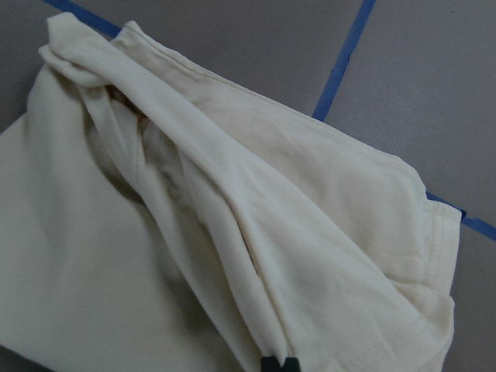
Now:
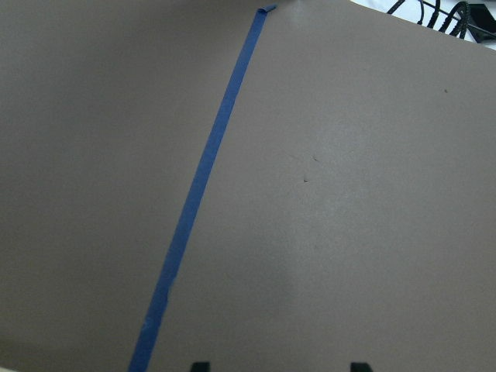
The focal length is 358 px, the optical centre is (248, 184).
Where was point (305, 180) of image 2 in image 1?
[453, 12]
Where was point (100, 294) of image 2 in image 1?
[304, 44]
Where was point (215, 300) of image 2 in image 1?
[382, 71]
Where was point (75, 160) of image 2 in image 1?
out of view
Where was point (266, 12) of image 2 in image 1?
out of view
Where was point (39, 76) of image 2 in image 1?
out of view
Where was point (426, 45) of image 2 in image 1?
out of view
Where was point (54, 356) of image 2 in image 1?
[274, 73]
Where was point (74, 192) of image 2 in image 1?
out of view
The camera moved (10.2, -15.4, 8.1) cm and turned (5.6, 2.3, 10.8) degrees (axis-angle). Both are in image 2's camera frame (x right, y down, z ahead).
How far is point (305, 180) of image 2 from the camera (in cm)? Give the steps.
In image 1: (453, 12)
Lens distortion: small
Without the rotation = (453, 12) rotated by (-5.6, -2.3, -10.8) degrees = (396, 25)
Shift in y = 25 - 180 = -155 px
Pixels from centre = 25 - 184 = -159 px
Depth = (focal length * move down - pixels from centre * move ahead) / shift = (358 * (-15.4) - (-159) * 8.1) / (-155) = (-5513.2 - (-1287.9)) / (-155) = -4225.3 / (-155) = 27.3 cm
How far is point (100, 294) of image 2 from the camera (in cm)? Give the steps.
In image 1: (304, 44)
Lens distortion: small
Without the rotation = (304, 44) rotated by (-5.6, -2.3, -10.8) degrees = (265, 77)
Shift in y = 77 - 294 = -217 px
Pixels from centre = 77 - 184 = -107 px
Depth = (focal length * move down - pixels from centre * move ahead) / shift = (358 * (-15.4) - (-107) * 8.1) / (-217) = (-5513.2 - (-866.7)) / (-217) = -4646.5 / (-217) = 21.4 cm
